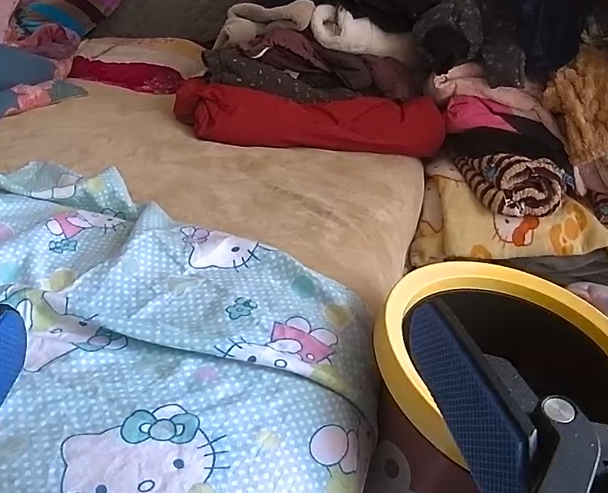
**Question:** Compute the depth of the spot at 590,88 in camera coordinates. (in centimetres) Just the number.
**Answer:** 73.8

**Question:** Checking: how far is the spot at 269,407 from my camera right now, in centimetres? Just the number.
**Answer:** 30.1

**Question:** Along the viewing direction, how far away is the spot at 370,452, in centimetres? Just the number.
**Answer:** 32.5

**Question:** the depth at the spot at 242,149, in centimetres? Just the number.
**Answer:** 81.7

**Question:** how far between the spot at 47,135 and the spot at 188,21
(in centimetres) Just the number.
**Answer:** 90.0

